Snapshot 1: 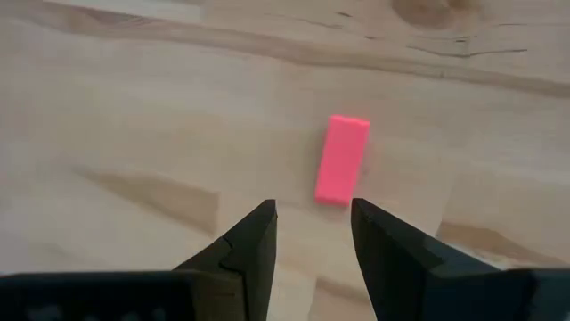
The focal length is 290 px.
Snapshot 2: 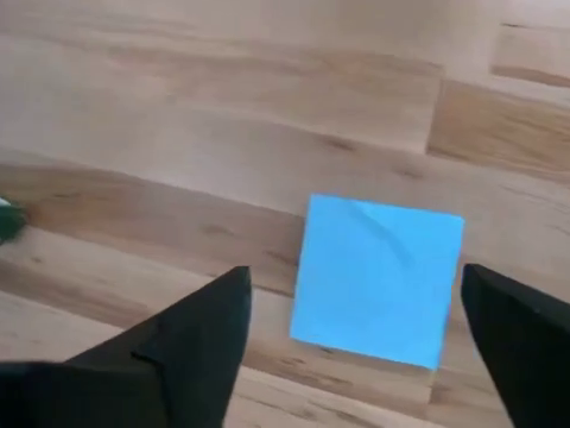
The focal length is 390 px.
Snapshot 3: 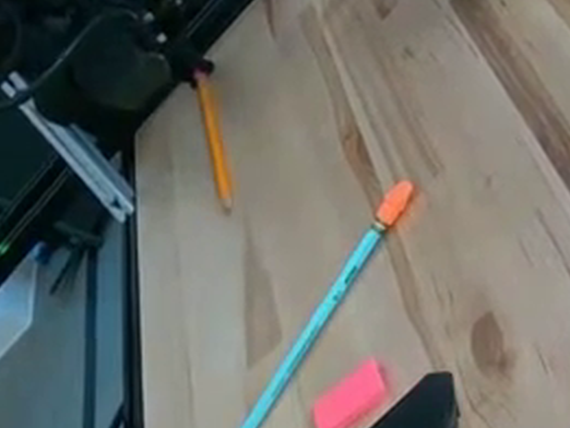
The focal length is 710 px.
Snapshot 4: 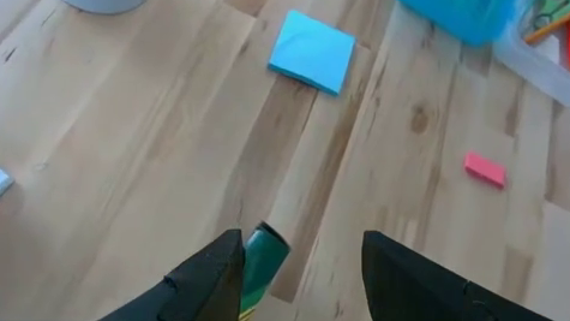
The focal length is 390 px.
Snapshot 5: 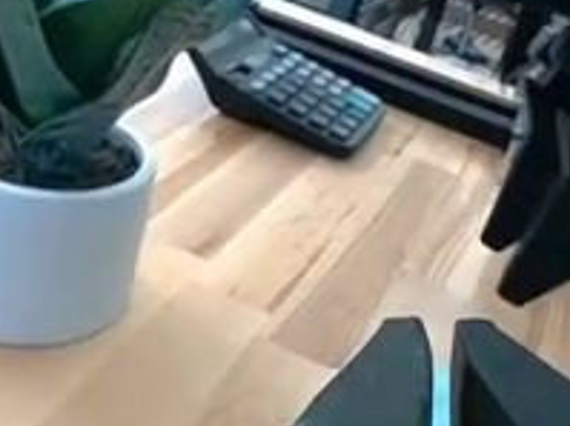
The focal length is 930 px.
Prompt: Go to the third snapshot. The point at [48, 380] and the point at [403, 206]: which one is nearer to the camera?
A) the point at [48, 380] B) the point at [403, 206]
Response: B) the point at [403, 206]

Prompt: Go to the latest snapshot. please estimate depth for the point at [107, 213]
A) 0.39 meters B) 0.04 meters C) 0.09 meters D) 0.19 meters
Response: A) 0.39 meters

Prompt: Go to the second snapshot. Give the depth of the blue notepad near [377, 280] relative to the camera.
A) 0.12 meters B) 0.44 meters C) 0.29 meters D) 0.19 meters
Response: D) 0.19 meters

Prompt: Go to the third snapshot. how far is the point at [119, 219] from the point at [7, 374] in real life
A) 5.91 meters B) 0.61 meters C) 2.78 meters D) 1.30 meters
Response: C) 2.78 meters

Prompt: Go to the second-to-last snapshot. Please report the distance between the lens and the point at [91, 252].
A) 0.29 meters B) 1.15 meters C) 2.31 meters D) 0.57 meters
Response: A) 0.29 meters

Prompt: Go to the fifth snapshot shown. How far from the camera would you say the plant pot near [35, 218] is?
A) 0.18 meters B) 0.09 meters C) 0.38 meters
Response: C) 0.38 meters

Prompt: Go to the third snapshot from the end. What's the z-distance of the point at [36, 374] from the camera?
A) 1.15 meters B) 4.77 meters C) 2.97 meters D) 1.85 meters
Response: C) 2.97 meters

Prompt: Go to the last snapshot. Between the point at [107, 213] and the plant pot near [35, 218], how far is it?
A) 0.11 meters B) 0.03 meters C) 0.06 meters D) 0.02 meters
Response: B) 0.03 meters

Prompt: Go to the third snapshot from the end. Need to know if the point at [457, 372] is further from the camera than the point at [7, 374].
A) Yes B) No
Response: B) No

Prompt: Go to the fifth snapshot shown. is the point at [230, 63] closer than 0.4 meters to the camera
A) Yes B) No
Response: B) No

